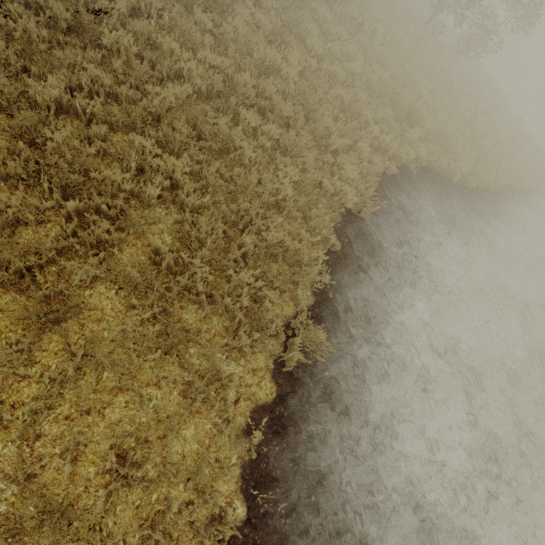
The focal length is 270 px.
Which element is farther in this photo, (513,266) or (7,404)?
(513,266)

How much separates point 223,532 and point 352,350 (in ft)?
10.9

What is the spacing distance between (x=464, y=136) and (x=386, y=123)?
6.43m

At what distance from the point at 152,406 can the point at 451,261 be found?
358 inches

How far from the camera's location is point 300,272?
4.92 metres

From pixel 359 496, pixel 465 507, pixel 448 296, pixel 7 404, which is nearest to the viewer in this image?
pixel 7 404

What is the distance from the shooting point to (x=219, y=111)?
5.81 metres

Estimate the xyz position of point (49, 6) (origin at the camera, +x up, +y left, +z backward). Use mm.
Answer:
(4414, 3693, -4520)

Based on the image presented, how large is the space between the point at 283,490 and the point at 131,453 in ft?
6.83

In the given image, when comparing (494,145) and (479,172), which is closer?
(479,172)

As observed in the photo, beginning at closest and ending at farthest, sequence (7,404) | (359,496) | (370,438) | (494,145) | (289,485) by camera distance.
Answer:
(7,404)
(289,485)
(359,496)
(370,438)
(494,145)

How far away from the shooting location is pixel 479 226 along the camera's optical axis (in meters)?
10.8

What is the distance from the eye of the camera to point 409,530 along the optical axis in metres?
4.35

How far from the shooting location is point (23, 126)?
12.0 ft

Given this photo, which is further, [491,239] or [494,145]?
[494,145]

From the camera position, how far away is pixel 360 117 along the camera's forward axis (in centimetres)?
853

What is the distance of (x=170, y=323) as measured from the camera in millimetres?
3465

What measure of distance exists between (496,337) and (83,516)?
10063mm

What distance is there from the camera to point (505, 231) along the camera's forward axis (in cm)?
1195

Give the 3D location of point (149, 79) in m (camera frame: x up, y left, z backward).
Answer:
(3.76, 2.40, -5.32)

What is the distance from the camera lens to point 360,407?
15.8ft
